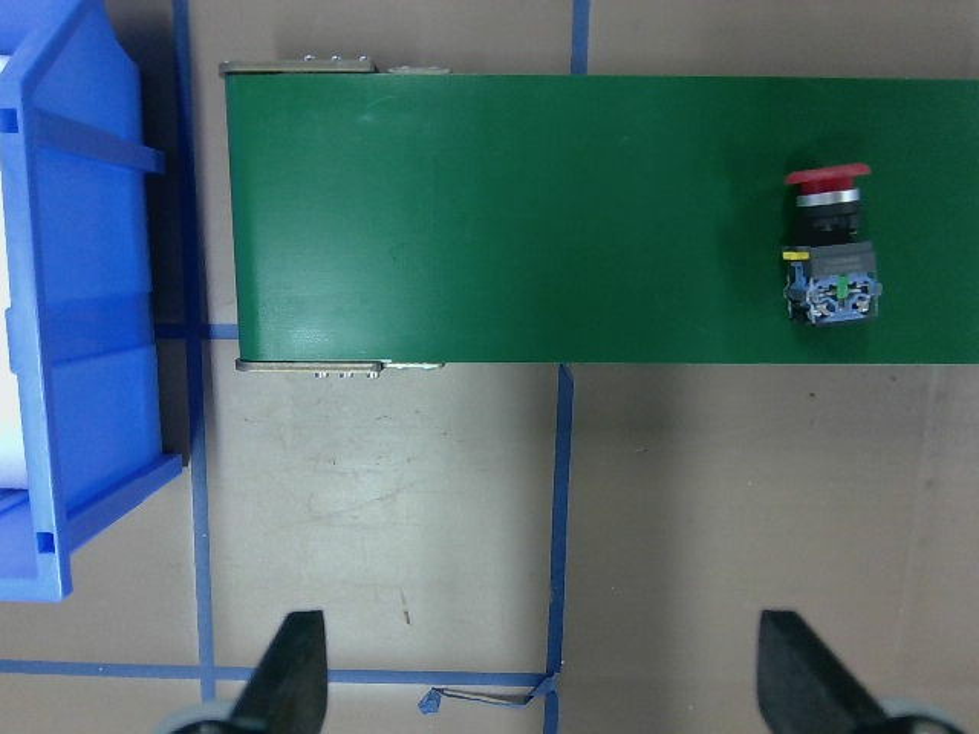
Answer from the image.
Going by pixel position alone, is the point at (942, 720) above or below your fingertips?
Below
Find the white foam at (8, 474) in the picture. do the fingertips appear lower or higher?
Lower
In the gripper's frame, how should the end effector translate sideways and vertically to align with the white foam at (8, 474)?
316 mm to the left and 39 mm down
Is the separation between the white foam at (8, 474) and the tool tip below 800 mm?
Yep
